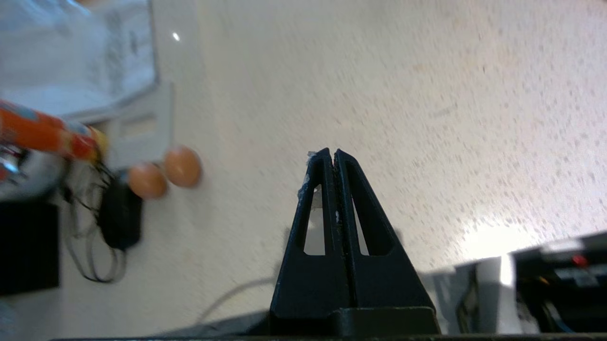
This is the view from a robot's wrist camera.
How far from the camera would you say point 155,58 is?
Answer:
0.462 m
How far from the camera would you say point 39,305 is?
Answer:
0.484 m
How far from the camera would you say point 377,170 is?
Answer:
0.330 m
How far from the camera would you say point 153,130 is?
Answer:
0.440 m
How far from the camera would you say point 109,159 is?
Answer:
0.457 m
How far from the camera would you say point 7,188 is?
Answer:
0.443 m
